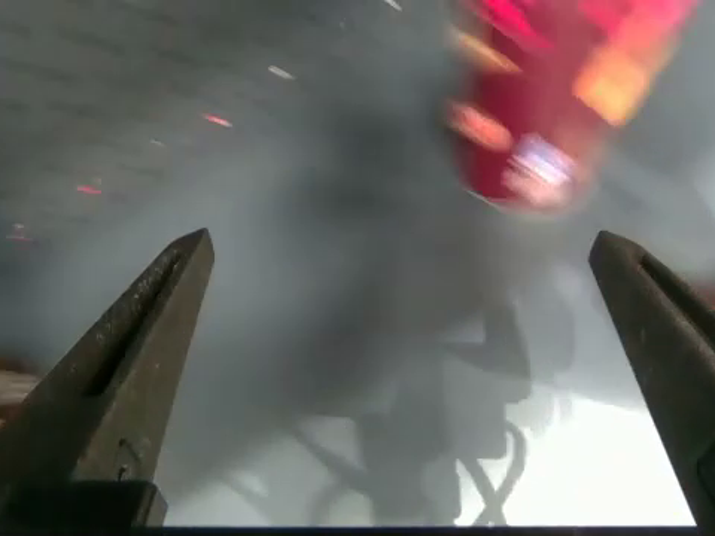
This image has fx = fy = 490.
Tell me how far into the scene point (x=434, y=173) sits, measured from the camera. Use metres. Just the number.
0.250

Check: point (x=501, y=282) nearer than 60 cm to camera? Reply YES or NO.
YES.

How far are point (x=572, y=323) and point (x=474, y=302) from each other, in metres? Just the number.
0.043

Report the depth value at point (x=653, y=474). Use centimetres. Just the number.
18.7

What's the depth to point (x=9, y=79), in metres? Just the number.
0.226

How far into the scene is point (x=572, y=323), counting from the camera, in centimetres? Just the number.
21.2

